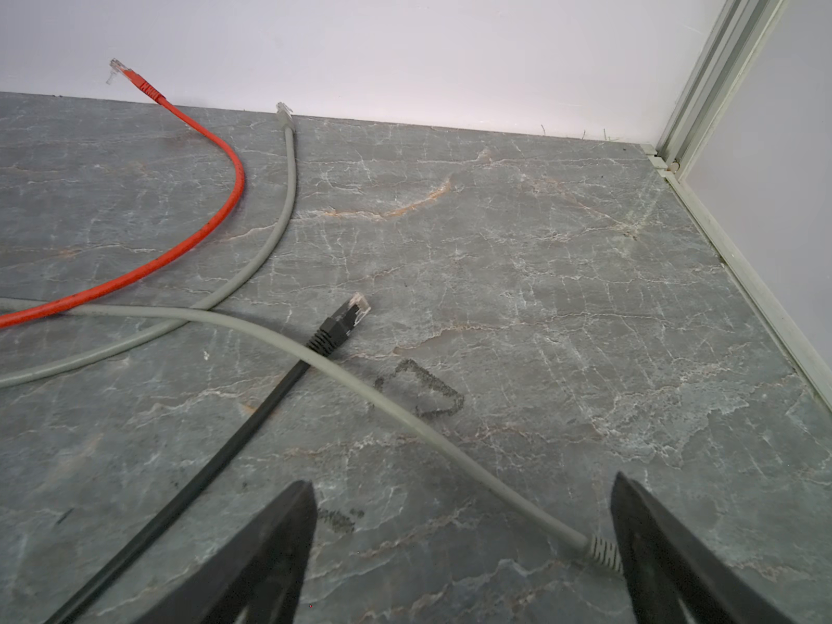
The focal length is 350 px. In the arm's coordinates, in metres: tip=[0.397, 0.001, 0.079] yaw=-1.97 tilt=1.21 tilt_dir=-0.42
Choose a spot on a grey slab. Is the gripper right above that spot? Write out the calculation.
Grey slab: at (564, 330)
Going straight down, the gripper lands at: (449, 550)
Error right in the image ≈ 0.070 m
Error up in the image ≈ 0.109 m
Image right, in the arm's axes = (cos(yaw), sin(yaw)) = (cos(-1.97), sin(-1.97)) = (-0.389, -0.921)
Image up, in the arm's axes = (-sin(yaw), cos(yaw)) = (0.921, -0.389)
Move = error right × image right + error up × image up = 0.070 × (-0.389, -0.921) + 0.109 × (0.921, -0.389) = (0.073, -0.107) m
Goal = tip + move = (0.397, 0.001) + (0.073, -0.107) = (0.470, -0.106) m
Length of the move = √(0.073² + (-0.107)²) = 0.130 m
Lined up (within 0.02 m)? 0.130 ≥ 0.02, so no
